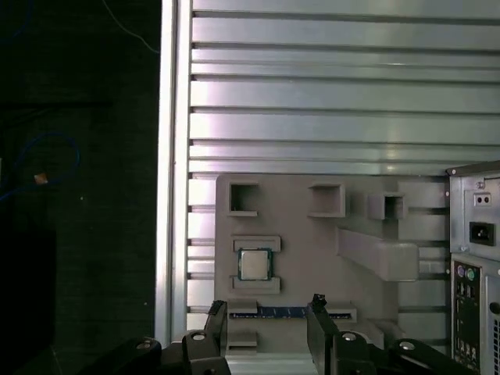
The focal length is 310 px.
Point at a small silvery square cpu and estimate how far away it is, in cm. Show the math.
Location: (254, 261)
Edge pixels: (238, 264), (271, 264)
Apparent size = 271 − 238 = 33 px
Real size ≈ 3.7 cm
Distance from the camera = focal length × real size / apparent size = 310 × 3.7 / 33 = 34.8 cm
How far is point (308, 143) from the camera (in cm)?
37.8
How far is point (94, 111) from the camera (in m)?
1.229
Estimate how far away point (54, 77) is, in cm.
123.2
